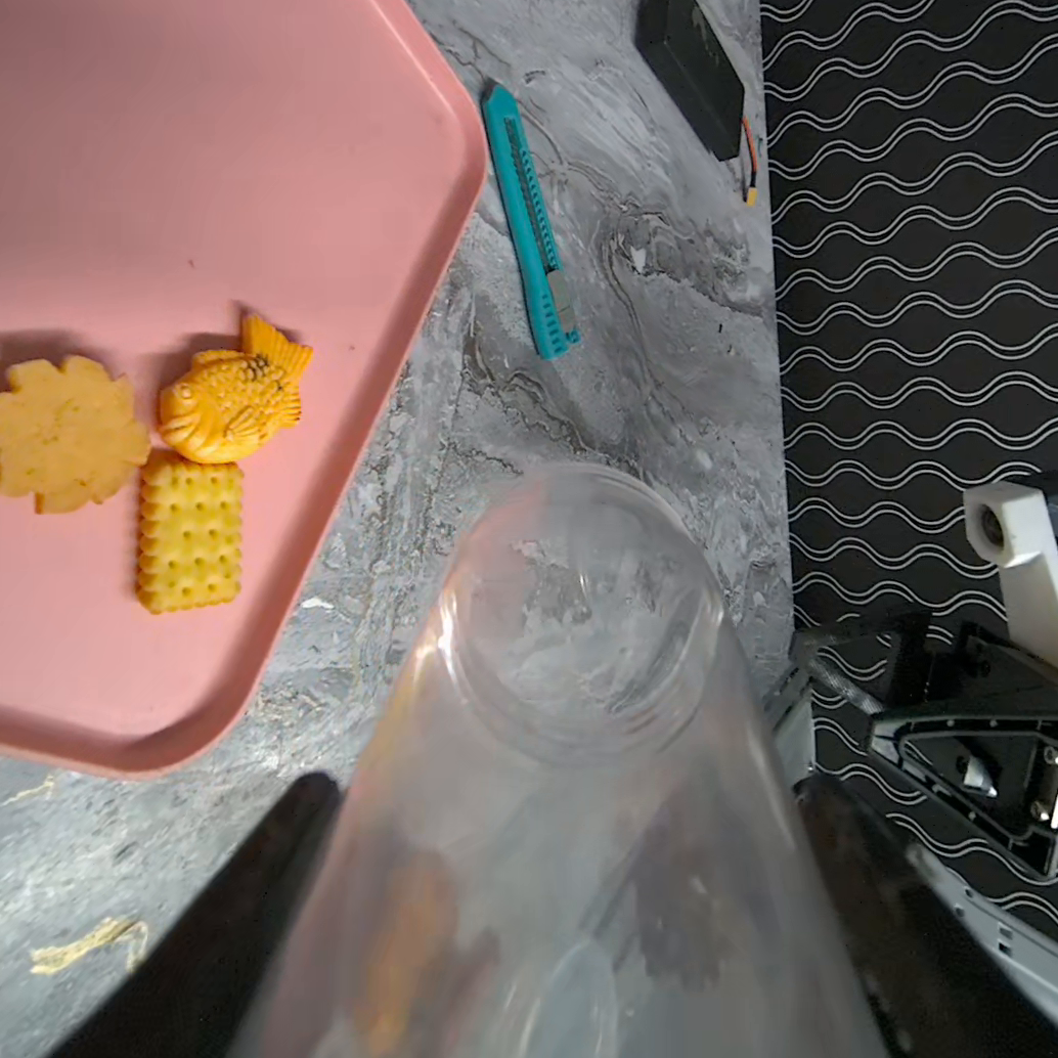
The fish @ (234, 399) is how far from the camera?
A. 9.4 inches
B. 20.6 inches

A.

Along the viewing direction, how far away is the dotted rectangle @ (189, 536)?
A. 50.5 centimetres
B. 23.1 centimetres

B.

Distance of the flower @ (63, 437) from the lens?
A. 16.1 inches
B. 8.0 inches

B.

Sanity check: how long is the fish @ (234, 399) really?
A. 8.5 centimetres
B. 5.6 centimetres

B.

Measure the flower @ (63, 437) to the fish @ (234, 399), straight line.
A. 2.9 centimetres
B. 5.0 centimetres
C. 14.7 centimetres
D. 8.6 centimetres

B.

